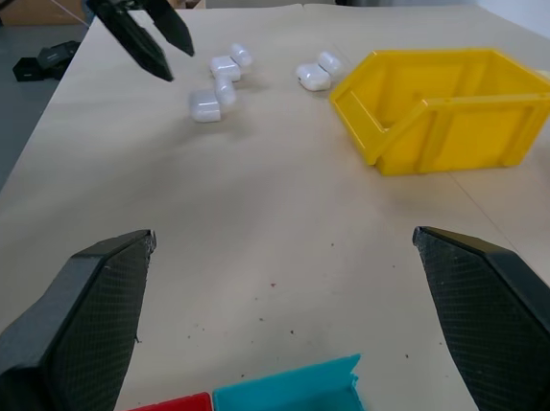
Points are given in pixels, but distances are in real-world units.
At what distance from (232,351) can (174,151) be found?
21.5 cm

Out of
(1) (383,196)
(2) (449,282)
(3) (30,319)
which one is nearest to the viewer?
(3) (30,319)

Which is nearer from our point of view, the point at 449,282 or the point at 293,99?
the point at 449,282

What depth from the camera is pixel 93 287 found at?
0.066 m

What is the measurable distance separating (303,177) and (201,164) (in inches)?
3.79

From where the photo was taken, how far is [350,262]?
0.907 feet

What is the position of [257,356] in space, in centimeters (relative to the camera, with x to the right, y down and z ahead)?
(-1.0, 8.9, 22.4)

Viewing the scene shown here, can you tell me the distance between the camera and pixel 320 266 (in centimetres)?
27.1

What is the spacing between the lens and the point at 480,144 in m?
0.349

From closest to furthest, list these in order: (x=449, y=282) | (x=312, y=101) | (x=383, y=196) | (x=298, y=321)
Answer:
(x=449, y=282) → (x=298, y=321) → (x=383, y=196) → (x=312, y=101)

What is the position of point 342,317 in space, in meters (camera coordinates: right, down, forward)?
(0.043, 0.071, 0.244)

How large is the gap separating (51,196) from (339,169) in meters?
0.254

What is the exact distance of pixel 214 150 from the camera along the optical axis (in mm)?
376

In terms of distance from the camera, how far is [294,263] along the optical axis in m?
0.272

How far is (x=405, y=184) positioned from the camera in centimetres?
34.9

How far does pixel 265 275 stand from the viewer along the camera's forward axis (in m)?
0.264

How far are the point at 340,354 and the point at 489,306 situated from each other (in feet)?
0.554

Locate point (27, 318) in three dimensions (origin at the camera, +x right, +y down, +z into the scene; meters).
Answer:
(-0.039, 0.018, 0.060)

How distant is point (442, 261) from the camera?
0.091 m

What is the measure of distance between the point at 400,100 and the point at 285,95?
138mm

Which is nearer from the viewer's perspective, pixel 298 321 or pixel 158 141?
pixel 298 321

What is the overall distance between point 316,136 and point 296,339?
0.234 m
